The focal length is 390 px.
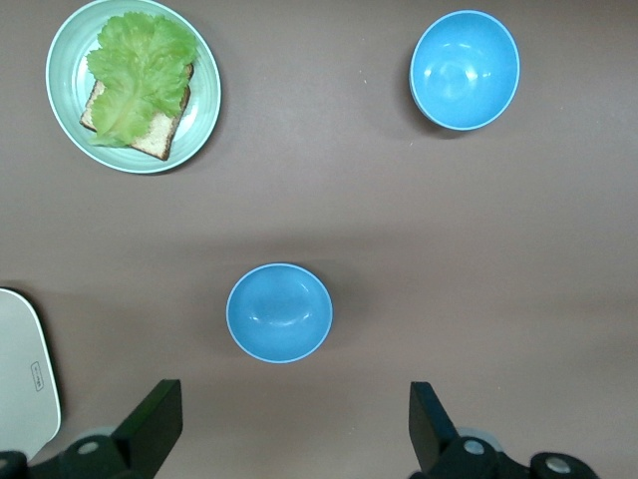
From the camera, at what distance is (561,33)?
0.509 metres

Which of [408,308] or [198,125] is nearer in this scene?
[198,125]

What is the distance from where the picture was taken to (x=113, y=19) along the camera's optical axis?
0.450m

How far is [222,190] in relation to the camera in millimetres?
513

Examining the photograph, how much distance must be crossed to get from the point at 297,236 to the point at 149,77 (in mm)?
264

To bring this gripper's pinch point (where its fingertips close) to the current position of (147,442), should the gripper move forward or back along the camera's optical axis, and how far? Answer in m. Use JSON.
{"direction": "back", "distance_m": 0.044}

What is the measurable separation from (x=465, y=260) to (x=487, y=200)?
0.092m

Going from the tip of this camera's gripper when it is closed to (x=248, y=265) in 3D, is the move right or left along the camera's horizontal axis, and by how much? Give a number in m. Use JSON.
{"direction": "left", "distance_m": 0.091}

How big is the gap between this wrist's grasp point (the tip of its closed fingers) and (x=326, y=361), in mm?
421

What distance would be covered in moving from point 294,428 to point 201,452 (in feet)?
0.475

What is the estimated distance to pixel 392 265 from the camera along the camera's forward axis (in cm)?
55.1

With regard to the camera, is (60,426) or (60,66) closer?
(60,66)

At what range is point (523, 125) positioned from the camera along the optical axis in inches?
20.78

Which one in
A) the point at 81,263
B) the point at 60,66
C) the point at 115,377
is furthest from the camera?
the point at 115,377

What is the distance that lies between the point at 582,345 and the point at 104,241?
721mm

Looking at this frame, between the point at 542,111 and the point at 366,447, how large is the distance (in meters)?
0.558

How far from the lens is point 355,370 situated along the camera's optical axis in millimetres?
576

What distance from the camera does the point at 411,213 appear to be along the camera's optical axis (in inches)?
21.20

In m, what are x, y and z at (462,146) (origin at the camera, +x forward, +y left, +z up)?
(0.527, -0.191, 0.133)

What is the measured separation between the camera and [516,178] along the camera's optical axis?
541 mm

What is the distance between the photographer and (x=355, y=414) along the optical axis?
589mm

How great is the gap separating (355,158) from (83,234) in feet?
1.233

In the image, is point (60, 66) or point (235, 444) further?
point (235, 444)

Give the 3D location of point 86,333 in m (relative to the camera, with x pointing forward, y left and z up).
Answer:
(0.534, 0.329, -0.125)

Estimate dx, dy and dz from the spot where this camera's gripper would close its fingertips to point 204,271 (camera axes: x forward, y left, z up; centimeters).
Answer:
(36.7, 15.1, 2.4)

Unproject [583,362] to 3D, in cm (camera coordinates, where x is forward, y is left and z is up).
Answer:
(60.3, -41.2, -18.7)

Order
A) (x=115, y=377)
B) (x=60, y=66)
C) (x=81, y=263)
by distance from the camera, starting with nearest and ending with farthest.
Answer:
1. (x=60, y=66)
2. (x=81, y=263)
3. (x=115, y=377)
